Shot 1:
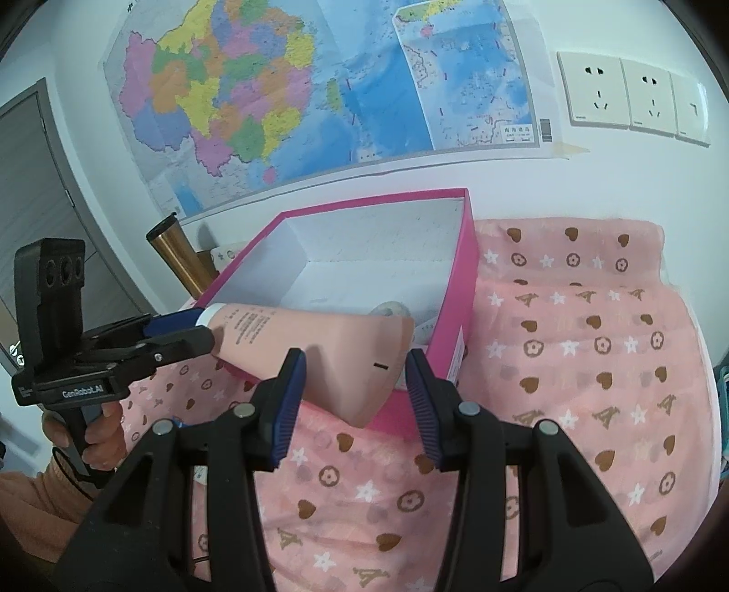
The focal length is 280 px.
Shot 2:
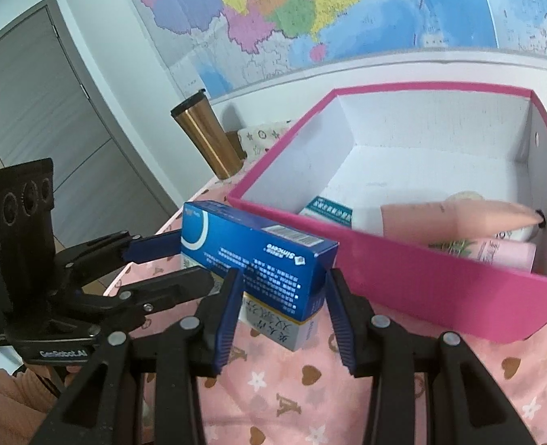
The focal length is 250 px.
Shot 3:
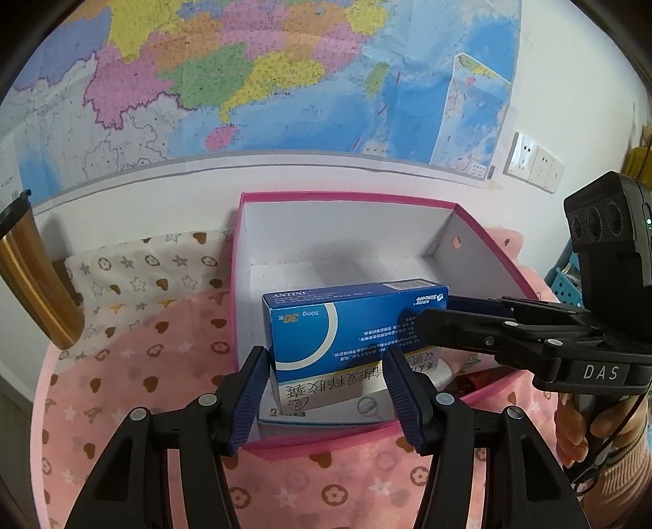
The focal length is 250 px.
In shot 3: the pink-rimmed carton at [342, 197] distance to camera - 27.6 centimetres.
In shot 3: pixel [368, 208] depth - 29.6 centimetres.
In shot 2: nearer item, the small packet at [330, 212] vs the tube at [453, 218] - The tube.
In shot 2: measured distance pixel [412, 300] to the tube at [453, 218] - 6.9 centimetres.
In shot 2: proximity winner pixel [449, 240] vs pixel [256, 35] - Pixel [449, 240].
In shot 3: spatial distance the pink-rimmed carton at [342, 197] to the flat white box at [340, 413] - 22.5 centimetres.
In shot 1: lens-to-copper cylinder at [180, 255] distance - 51.2 centimetres.
